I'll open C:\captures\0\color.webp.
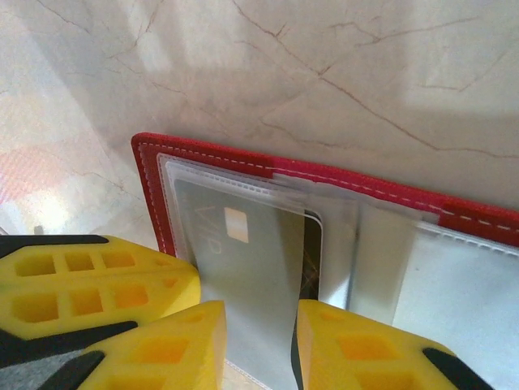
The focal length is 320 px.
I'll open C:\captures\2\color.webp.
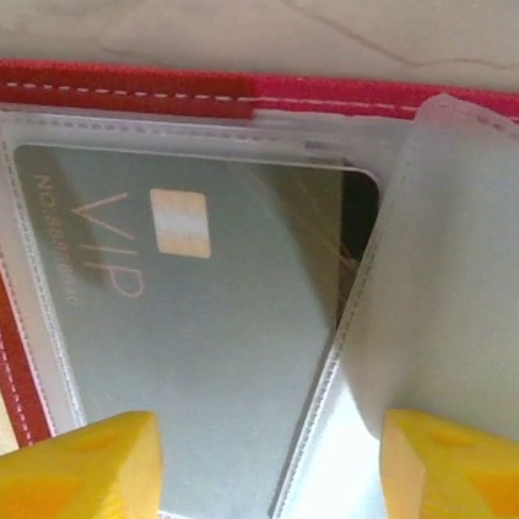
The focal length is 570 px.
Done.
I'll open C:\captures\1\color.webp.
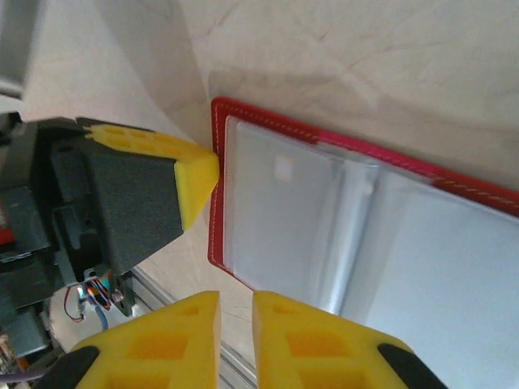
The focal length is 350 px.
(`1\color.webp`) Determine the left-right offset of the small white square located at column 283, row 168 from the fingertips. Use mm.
21 millimeters to the right, approximately.
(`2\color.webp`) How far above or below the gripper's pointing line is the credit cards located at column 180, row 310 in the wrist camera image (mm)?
Move 17 millimeters up.
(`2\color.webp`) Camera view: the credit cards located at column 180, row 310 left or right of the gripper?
My answer: left.
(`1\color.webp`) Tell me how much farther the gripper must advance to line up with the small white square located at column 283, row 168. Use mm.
The small white square located at column 283, row 168 is 65 millimeters ahead.
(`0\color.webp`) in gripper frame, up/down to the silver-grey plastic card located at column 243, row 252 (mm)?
Target offset 12 millimeters up.
